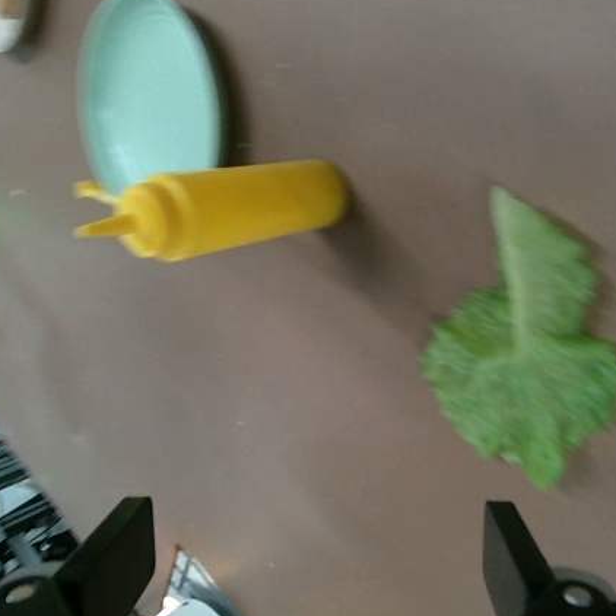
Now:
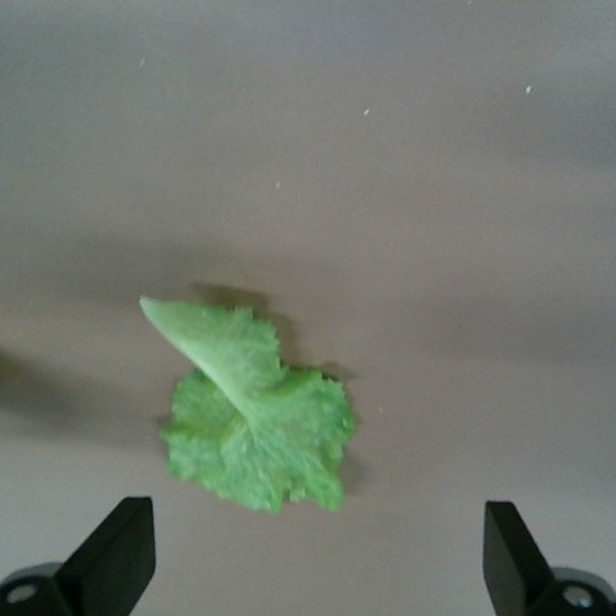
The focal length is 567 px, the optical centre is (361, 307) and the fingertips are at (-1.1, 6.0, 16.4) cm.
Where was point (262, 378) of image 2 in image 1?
[553, 320]
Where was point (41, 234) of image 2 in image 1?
[444, 109]
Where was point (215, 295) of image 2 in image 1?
[556, 221]
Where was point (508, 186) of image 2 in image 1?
out of view
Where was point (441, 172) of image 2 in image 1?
out of view
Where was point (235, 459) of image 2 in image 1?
[480, 383]
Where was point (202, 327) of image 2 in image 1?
[530, 239]
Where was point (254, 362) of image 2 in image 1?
[556, 300]
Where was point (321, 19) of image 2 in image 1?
out of view
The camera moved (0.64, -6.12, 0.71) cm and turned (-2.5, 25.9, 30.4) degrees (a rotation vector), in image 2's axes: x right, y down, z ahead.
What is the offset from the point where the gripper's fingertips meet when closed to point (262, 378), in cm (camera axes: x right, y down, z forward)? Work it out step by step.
Match in image 1: (553, 320)
Lens distortion: small
Without the rotation = (553, 320) rotated by (2.5, -25.9, -30.4) degrees = (276, 267)
Shift in y = 267 - 378 = -111 px
Pixels from centre = 267 - 307 = -40 px
Depth = (focal length · move down - pixels from centre · move ahead) / shift = (567 · (-6.12) - (-40) · 0.71) / (-111) = (-3470.04 - (-28.4)) / (-111) = -3441.64 / (-111) = 31.0 cm
Right of the camera = (x - centre x) · depth / focal length = (262 - 361) · 31.0 / 567 = -5.4 cm
Down from the camera = (y - centre y) · depth / focal length = (378 - 307) · 31.0 / 567 = 3.9 cm
Offset = (right, down, depth) - fingertips = (-5.4, 3.9, 31.0) - (-1.1, 6.0, 16.4) = (-4.3, -2.1, 14.6) cm
If I closed now, would that point be between the fingertips? no
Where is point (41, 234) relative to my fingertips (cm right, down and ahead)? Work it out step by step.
Match in image 1: (444, 109)
Lens distortion: small
Without the rotation = (444, 109) rotated by (2.5, -25.9, -30.4) degrees = (59, 119)
Shift in y = 119 - 234 = -115 px
Pixels from centre = 119 - 307 = -188 px
Depth = (focal length · move down - pixels from centre · move ahead) / shift = (567 · (-6.12) - (-188) · 0.71) / (-115) = (-3470.04 - (-133.48)) / (-115) = -3336.56 / (-115) = 29.0 cm
Right of the camera = (x - centre x) · depth / focal length = (41 - 361) · 29.0 / 567 = -16.4 cm
Down from the camera = (y - centre y) · depth / focal length = (234 - 307) · 29.0 / 567 = -3.7 cm
Offset = (right, down, depth) - fingertips = (-16.4, -3.7, 29.0) - (-1.1, 6.0, 16.4) = (-15.3, -9.7, 12.6) cm
If I closed now, would that point be between the fingertips? no
